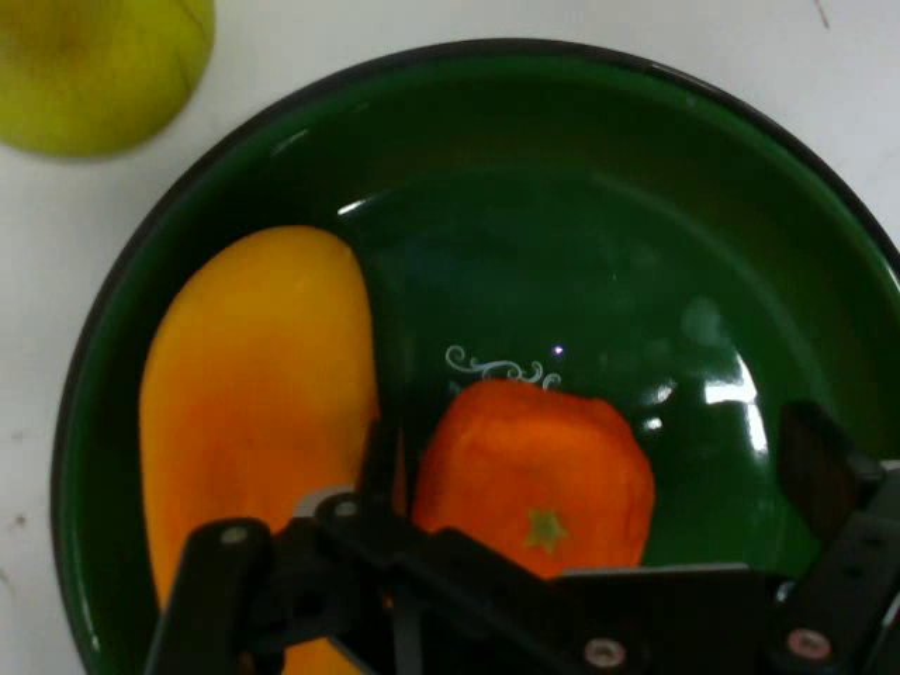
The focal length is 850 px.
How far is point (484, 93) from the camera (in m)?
0.213
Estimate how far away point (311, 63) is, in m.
0.244
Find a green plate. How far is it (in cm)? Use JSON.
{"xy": [788, 184], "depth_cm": 20.9}
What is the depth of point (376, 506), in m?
0.135
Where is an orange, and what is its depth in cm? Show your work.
Pixel: (535, 484)
Endpoints: (425, 454), (652, 508)
Size in pixels = √((652 - 425)² + (508 - 454)²) = 233 px
Real size ≈ 5.2 cm
Distance = focal length · real size / size in pixels = 850 · 5.2 / 233 = 19.0 cm
